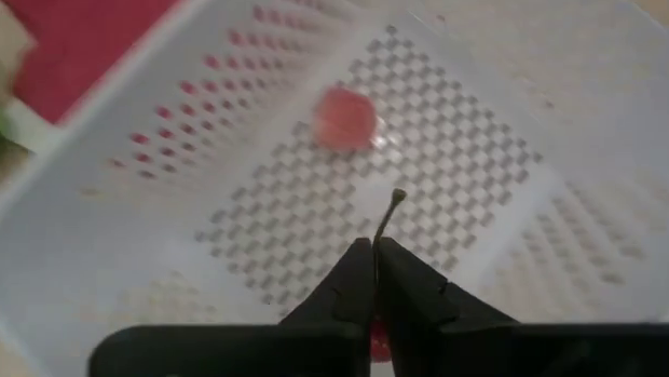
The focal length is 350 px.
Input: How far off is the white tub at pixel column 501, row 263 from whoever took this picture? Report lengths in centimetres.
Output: About 17.3 centimeters
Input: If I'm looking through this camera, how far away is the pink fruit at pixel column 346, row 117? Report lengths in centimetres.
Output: About 16.5 centimeters
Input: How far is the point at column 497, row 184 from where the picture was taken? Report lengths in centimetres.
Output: About 17.8 centimeters
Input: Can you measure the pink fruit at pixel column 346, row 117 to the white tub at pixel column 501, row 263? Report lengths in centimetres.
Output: About 10.5 centimeters
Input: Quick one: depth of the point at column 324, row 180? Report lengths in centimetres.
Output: About 17.5 centimeters
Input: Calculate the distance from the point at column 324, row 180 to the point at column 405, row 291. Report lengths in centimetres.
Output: About 10.8 centimeters
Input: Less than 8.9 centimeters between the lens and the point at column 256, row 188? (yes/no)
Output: No
